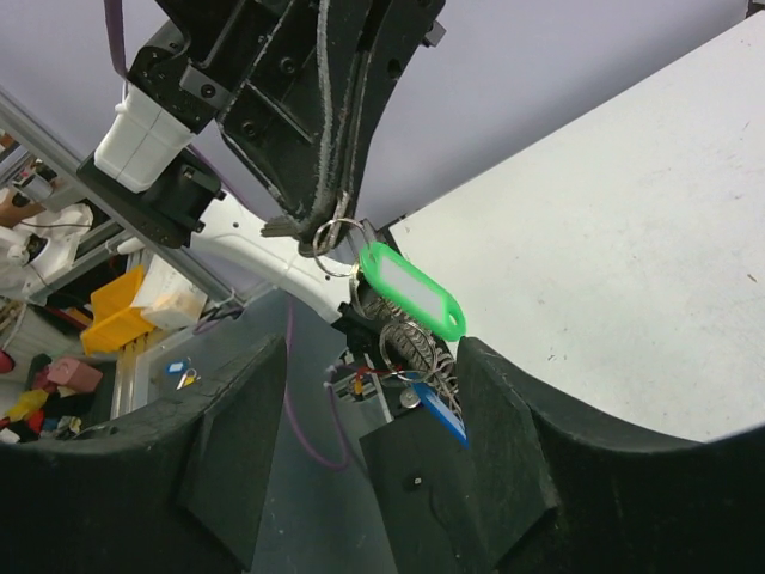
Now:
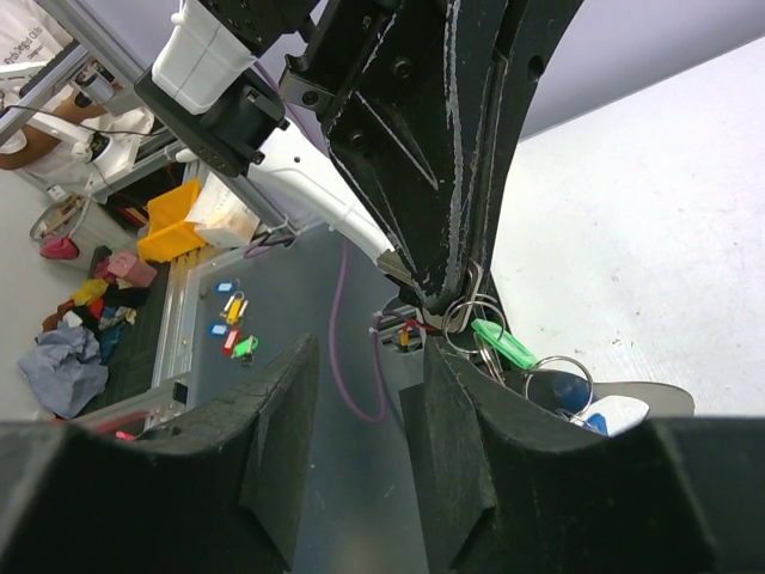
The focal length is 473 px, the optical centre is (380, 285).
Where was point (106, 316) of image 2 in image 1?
[47, 429]
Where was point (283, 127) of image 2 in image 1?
[220, 197]
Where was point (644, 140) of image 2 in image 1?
[546, 182]
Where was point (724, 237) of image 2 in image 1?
[625, 252]
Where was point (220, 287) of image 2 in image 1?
[171, 368]
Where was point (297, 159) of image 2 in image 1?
[235, 225]
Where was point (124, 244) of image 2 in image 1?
[66, 349]
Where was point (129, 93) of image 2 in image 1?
[68, 188]
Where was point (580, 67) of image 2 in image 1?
[482, 128]
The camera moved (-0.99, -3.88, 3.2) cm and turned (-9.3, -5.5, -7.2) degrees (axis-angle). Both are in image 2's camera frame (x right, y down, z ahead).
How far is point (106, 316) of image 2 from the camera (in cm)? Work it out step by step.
Match in image 1: (47, 429)
Lens distortion: small
With the camera's turn undone = (47, 429) rotated by (9.3, 5.5, 7.2) degrees = (109, 307)
Shift in y = 307 − 316 = -9 px, too small to triangulate
Depth ≈ 227.6 cm
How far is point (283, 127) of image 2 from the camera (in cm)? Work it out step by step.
Match in image 1: (220, 197)
Lens distortion: small
With the camera's turn undone = (220, 197) rotated by (9.3, 5.5, 7.2) degrees = (280, 101)
Shift in y = 101 − 127 = -26 px
Pixels from centre = 101 − 285 = -184 px
Depth = (focal length × move down − pixels from centre × move ahead) / shift = (473 × (-3.88) − (-184) × 3.2) / (-26) = (-1835.24 − (-588.8)) / (-26) = -1246.44 / (-26) = 47.9 cm
